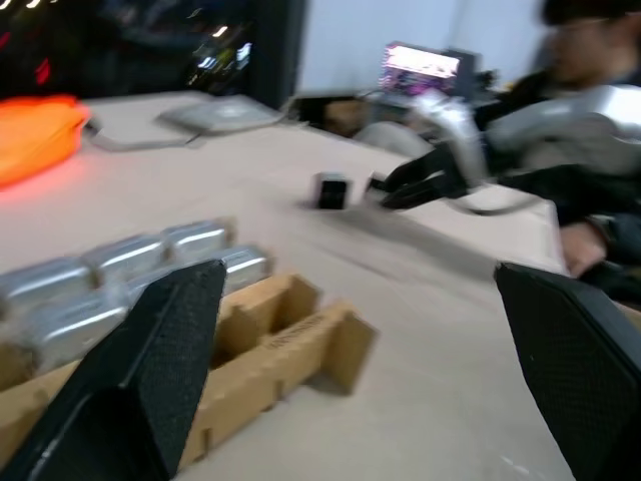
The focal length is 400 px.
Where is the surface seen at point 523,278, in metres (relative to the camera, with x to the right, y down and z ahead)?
(0.044, 0.008, 0.088)

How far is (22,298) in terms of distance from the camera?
0.726 ft

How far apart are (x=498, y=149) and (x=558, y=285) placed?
0.349 m

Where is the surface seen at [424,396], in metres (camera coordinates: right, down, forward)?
(0.065, 0.100, 0.254)

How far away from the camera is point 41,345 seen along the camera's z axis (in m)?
0.194

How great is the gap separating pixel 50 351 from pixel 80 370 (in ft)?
0.556

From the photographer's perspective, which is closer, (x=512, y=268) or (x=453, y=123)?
(x=512, y=268)

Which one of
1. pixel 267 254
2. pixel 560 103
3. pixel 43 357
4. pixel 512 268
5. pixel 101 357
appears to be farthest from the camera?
pixel 560 103

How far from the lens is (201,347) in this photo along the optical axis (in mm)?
85

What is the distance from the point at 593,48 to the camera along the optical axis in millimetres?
983

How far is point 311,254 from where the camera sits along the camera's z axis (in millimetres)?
387

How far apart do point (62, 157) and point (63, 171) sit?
17mm

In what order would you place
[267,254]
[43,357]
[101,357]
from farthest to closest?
1. [267,254]
2. [43,357]
3. [101,357]

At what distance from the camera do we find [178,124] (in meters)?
0.671

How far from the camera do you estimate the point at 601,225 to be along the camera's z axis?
794mm

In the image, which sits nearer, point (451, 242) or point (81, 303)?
point (81, 303)

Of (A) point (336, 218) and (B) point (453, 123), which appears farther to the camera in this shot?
(A) point (336, 218)

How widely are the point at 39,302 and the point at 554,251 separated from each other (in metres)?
0.516

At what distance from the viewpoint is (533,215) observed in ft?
1.950

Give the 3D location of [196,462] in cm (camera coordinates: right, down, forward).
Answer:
(-6.2, 10.9, 19.4)

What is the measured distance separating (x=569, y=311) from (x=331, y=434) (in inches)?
7.09

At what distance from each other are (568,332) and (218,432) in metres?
0.172

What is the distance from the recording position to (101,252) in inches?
10.14
